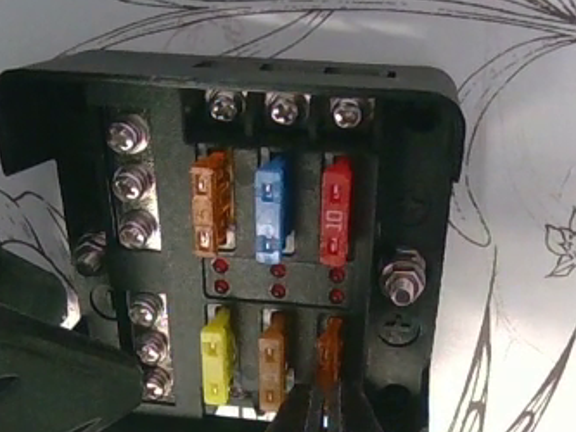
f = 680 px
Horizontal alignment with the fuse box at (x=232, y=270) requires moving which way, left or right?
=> left
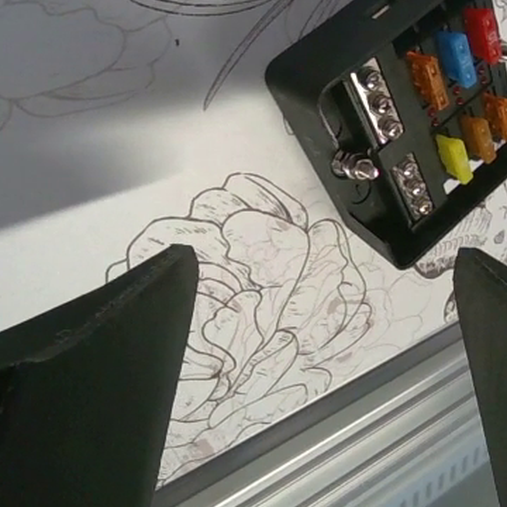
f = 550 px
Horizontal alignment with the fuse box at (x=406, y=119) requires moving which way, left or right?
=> right
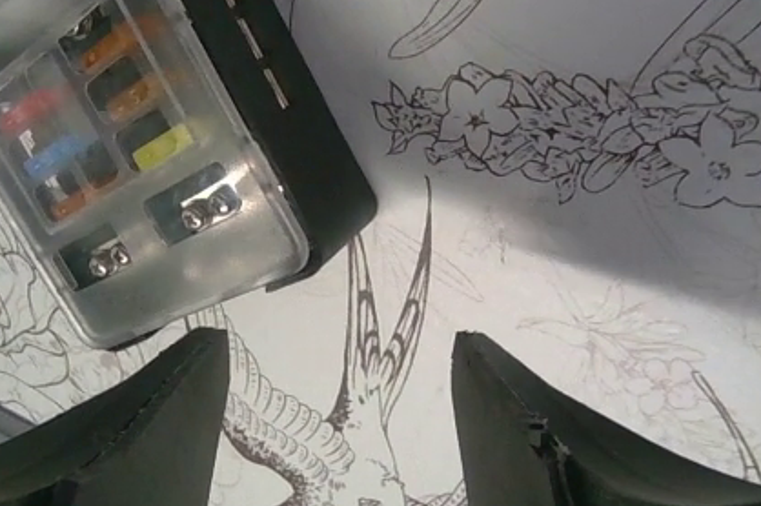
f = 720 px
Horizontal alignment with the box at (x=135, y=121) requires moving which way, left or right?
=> left
